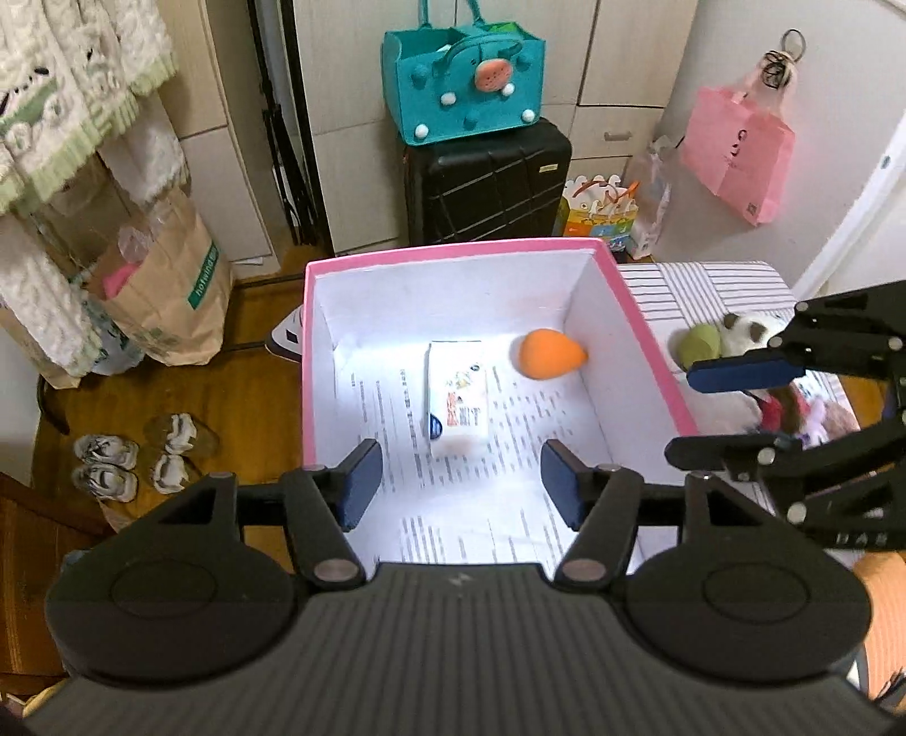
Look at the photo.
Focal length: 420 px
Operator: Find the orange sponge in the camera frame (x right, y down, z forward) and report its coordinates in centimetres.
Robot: 6.8, 0.3, 30.7
